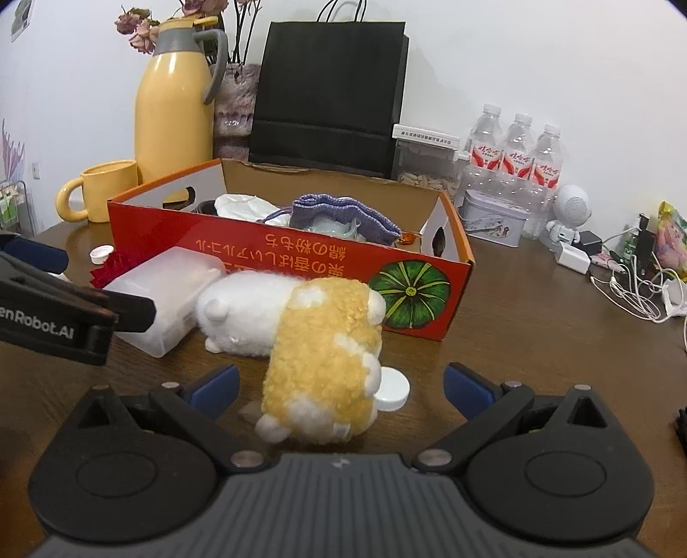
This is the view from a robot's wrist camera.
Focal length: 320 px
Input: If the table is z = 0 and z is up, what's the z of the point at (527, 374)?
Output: Its height is 0 mm.
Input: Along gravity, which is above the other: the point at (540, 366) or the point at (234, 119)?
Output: The point at (234, 119) is higher.
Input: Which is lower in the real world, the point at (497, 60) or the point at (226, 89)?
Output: It's the point at (226, 89).
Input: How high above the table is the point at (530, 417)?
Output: Its height is 89 mm.
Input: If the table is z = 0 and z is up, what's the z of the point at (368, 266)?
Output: It's 55 mm up.
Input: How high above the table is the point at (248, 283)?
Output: It's 48 mm up.
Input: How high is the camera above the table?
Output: The camera is at 153 mm.
